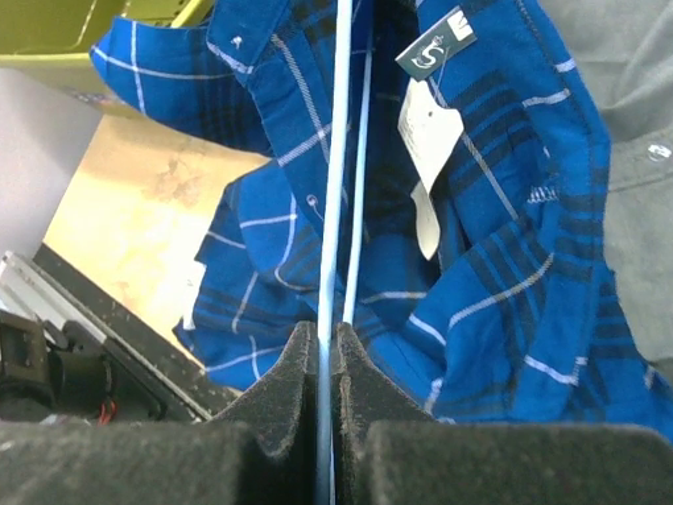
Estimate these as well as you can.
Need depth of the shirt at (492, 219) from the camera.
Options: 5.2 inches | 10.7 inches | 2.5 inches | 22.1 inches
10.7 inches

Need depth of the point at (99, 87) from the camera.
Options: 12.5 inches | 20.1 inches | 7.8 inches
20.1 inches

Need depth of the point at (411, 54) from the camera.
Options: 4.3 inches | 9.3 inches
9.3 inches

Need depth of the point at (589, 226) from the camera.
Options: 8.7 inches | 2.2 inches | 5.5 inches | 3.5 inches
8.7 inches

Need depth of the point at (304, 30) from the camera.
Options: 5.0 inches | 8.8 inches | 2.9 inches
8.8 inches

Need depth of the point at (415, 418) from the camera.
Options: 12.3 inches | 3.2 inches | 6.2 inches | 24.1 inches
3.2 inches

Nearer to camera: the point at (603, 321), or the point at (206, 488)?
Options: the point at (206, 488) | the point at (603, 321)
the point at (206, 488)

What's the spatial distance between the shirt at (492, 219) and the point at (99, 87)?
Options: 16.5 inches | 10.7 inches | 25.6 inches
16.5 inches

